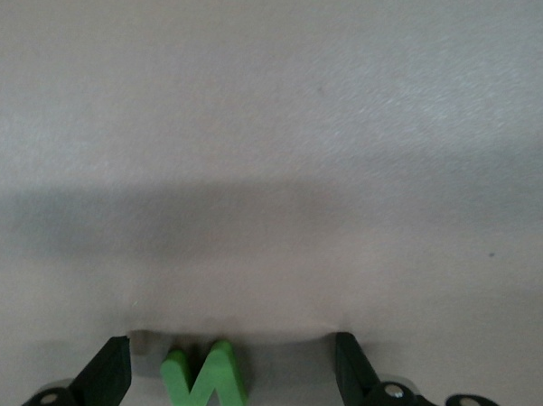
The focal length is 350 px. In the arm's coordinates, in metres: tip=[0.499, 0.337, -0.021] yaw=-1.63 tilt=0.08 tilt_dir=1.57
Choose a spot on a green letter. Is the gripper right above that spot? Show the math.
Green letter: at (219, 375)
Spot straight below the gripper: (232, 341)
Gap right in the picture ~ -0.003 m
Gap up in the picture ~ -0.003 m
Picture right, in the arm's axes = (cos(yaw), sin(yaw)) = (cos(-1.63), sin(-1.63)) = (-0.059, -0.998)
Picture up, in the arm's axes = (-sin(yaw), cos(yaw)) = (0.998, -0.059)
Move = gap right * picture right + gap up * picture up = -0.003 * (-0.059, -0.998) + (-0.003) * (0.998, -0.059) = (-0.003, 0.003) m
New position = tip + move = (0.499, 0.337) + (-0.003, 0.003) = (0.496, 0.340) m
Length of the move = sqrt((-0.003)**2 + 0.003**2) = 0.004 m
Lined up (within 0.02 m)? 0.004 < 0.02, so yes
